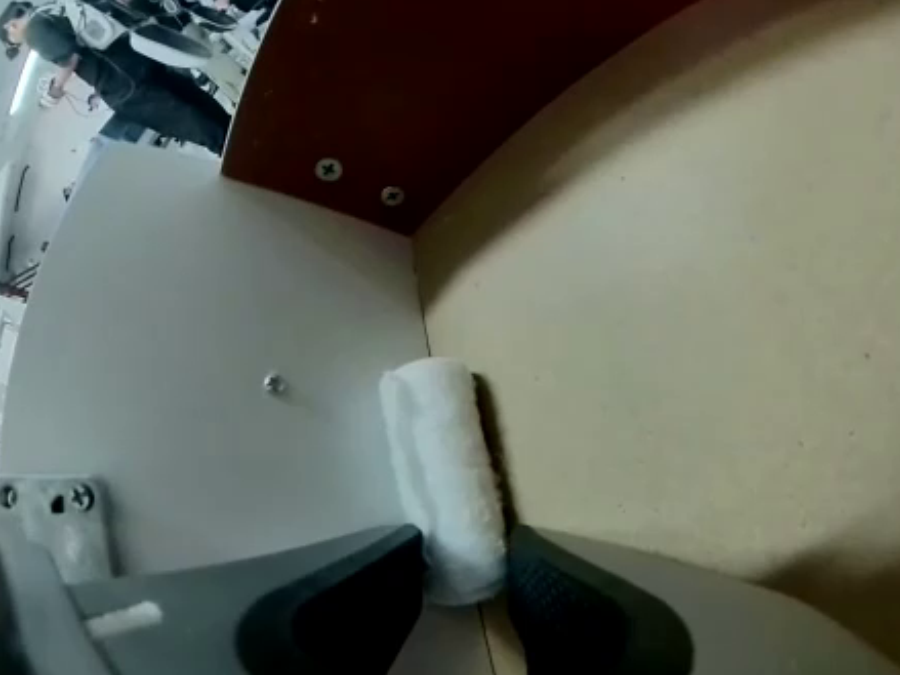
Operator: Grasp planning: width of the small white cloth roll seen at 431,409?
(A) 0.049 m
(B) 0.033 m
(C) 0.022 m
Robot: B
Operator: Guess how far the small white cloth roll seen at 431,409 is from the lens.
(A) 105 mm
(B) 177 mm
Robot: A
